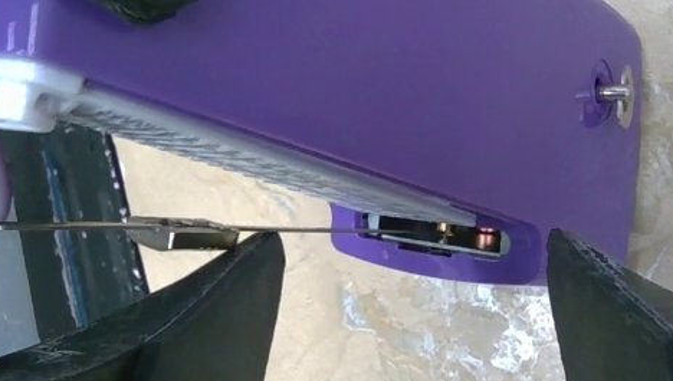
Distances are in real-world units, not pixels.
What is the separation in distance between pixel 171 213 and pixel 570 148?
0.268 meters

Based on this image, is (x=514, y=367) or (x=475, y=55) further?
(x=514, y=367)

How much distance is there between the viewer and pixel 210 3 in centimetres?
10.6

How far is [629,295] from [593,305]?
12 mm

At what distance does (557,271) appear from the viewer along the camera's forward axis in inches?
5.26

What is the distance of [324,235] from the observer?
12.32 inches

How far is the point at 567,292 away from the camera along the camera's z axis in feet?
0.412

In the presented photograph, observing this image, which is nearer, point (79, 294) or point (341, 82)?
point (341, 82)

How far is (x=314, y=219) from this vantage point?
317 millimetres

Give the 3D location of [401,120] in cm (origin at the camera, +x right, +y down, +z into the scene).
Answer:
(1.4, -1.5, 13.3)

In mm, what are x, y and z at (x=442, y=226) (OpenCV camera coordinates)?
(31, 10, 180)

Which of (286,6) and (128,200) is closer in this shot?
(286,6)

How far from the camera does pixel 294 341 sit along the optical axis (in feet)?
1.062

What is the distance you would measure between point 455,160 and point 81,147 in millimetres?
354

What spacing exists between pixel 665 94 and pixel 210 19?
0.179 m

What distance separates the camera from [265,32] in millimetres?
112

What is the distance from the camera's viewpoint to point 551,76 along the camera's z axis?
0.164 metres

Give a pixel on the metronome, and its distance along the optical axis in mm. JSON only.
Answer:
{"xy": [371, 53], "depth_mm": 126}
